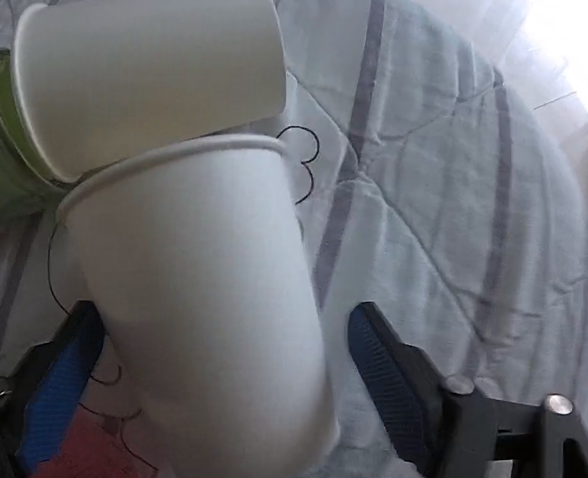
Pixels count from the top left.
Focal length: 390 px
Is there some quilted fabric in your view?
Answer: yes
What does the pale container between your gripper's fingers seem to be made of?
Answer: paper
Find the depth of the white paper cup near (206, 312). Tell me briefly.
Answer: Somewhere near 88 mm.
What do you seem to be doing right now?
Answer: picking up a cup
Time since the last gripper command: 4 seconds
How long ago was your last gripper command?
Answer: 4 seconds
